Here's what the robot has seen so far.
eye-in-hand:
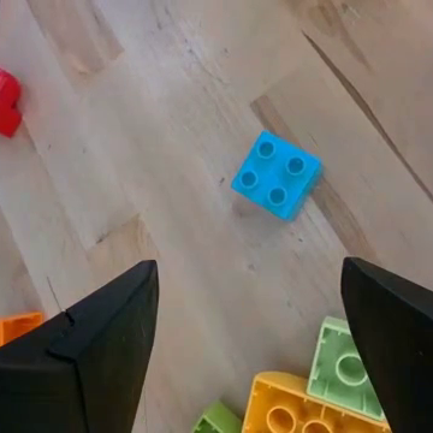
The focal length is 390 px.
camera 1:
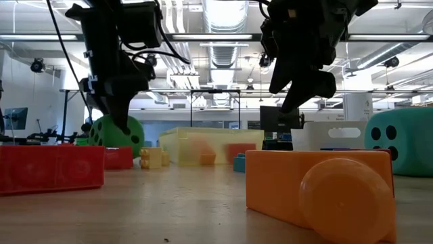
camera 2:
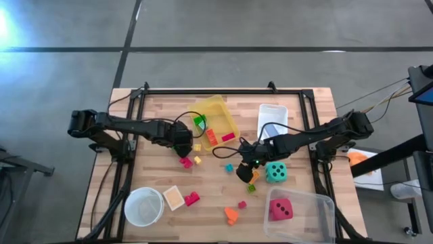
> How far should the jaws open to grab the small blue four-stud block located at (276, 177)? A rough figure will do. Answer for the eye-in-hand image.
0.03 m
